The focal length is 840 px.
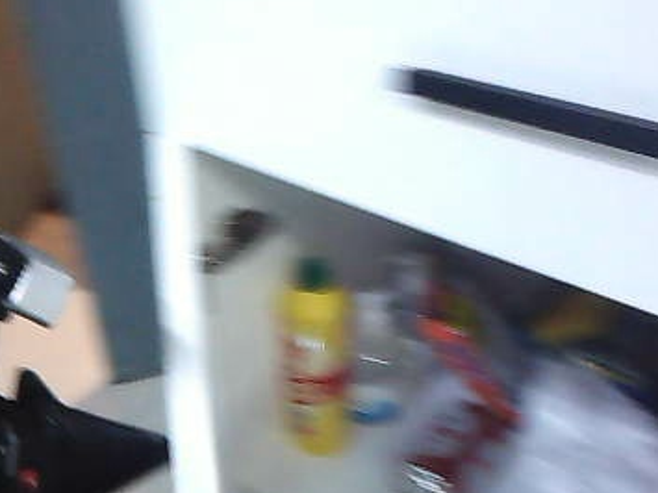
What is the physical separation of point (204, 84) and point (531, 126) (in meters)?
0.237

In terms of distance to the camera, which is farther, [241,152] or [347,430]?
[347,430]

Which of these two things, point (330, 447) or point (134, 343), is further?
point (134, 343)

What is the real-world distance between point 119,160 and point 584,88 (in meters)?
1.070

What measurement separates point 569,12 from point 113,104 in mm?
1019

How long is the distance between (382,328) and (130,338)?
89.3cm

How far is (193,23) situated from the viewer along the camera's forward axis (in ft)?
1.743

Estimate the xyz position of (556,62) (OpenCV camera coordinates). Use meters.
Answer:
(0.101, -0.083, 0.393)

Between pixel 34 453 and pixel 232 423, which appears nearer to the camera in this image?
pixel 34 453

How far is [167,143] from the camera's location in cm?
60.8

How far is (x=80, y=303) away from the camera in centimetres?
192.4

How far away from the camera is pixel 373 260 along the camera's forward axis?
2.940ft

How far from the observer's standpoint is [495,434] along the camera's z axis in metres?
0.862

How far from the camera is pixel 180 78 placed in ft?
1.863

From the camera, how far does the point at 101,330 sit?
1.609m

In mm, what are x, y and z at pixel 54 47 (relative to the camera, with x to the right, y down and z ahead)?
(-405, -296, 1214)

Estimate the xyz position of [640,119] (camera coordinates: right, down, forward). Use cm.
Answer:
(13.2, -5.4, 37.9)

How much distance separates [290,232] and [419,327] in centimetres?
19.2

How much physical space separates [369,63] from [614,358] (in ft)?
1.894

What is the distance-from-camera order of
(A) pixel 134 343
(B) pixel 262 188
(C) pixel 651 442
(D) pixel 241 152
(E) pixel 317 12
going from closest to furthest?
(E) pixel 317 12 → (D) pixel 241 152 → (B) pixel 262 188 → (C) pixel 651 442 → (A) pixel 134 343

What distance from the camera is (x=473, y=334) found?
874 millimetres

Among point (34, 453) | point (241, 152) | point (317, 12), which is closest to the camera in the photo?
point (34, 453)

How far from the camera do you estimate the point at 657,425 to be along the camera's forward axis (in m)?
0.868
